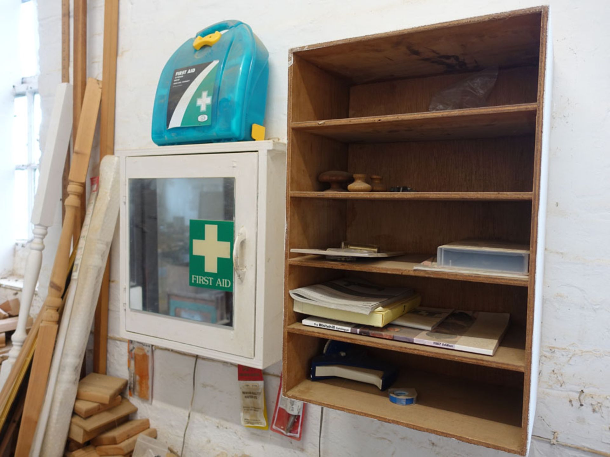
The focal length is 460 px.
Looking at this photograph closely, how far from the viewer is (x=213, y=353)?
1.40 metres

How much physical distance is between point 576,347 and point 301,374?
716 millimetres

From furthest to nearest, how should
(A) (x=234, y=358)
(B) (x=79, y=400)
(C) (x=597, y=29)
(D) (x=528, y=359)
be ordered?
(B) (x=79, y=400)
(A) (x=234, y=358)
(C) (x=597, y=29)
(D) (x=528, y=359)

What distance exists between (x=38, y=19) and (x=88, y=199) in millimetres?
955

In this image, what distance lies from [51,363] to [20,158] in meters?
1.73

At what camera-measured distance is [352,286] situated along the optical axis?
130 centimetres

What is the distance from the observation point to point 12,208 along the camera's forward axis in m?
2.93

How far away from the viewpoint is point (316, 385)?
1.25 metres

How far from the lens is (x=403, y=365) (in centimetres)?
134

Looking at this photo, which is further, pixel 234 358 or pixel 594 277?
pixel 234 358

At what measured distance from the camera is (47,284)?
2.19 meters

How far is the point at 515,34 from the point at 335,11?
632mm

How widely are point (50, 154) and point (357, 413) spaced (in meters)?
1.66

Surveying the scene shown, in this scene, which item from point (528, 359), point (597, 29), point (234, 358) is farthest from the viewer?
point (234, 358)

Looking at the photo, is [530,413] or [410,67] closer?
[530,413]

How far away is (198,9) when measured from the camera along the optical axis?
1.74 m

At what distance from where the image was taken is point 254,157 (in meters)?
1.30

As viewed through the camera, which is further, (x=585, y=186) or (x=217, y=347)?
(x=217, y=347)

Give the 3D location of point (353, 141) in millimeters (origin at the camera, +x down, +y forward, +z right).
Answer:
(-262, 1366, 145)

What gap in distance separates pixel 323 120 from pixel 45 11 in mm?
1766

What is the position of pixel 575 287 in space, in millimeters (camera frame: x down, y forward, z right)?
(149, 1162, 689)

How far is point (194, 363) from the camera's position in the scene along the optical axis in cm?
179

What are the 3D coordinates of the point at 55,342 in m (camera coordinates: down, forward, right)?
(0.45, 1.81, -0.99)
